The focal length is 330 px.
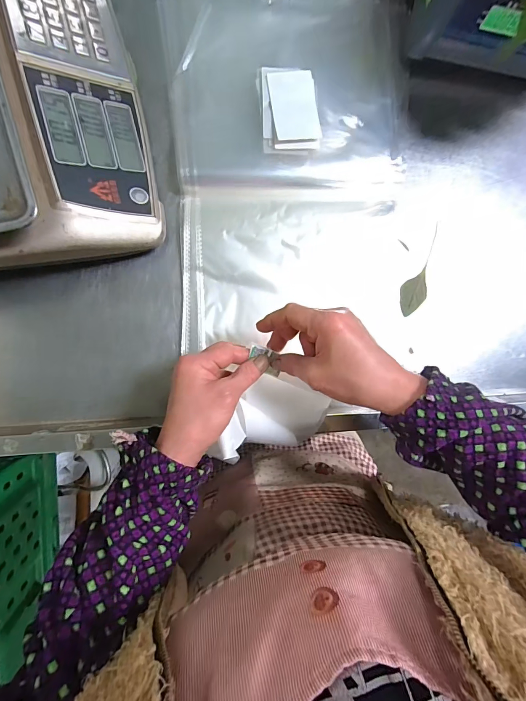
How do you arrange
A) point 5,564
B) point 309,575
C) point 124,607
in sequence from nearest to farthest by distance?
1. point 309,575
2. point 124,607
3. point 5,564

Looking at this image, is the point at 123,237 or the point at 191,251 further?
the point at 191,251

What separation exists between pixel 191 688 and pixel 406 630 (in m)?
0.119

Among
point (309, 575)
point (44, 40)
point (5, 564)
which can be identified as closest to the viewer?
point (309, 575)

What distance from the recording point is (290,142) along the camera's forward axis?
40.4 cm

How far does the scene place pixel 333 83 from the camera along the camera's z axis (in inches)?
16.41

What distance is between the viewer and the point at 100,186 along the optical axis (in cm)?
34.0

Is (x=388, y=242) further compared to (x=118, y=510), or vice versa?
(x=388, y=242)

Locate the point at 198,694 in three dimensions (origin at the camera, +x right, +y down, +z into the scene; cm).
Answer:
(-3.4, 18.1, 17.6)

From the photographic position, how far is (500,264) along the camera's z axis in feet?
1.537

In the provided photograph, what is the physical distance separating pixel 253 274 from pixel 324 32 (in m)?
0.309

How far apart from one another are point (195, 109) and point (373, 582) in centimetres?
49.1

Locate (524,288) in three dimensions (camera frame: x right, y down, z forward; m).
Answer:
(0.366, -0.086, 0.468)

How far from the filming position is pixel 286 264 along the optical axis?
417mm

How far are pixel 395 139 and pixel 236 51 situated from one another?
22.5cm

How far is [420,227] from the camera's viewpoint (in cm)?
44.7

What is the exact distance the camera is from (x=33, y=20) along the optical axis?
320mm

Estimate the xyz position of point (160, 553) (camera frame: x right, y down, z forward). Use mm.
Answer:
(-82, 162, 268)

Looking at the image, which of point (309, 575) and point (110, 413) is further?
point (110, 413)

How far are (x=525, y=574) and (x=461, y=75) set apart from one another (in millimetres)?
588

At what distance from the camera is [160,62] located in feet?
1.327

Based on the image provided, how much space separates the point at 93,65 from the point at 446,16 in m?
0.402

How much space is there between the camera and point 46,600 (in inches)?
9.59
